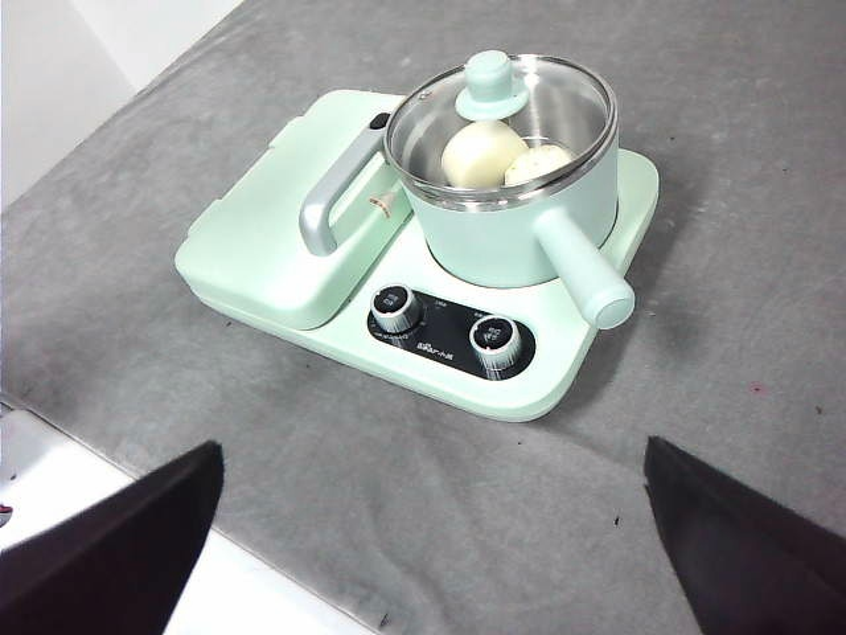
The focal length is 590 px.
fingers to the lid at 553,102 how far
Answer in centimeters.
37.4 cm
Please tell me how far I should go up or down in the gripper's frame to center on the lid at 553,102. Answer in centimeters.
up: 5.9 cm
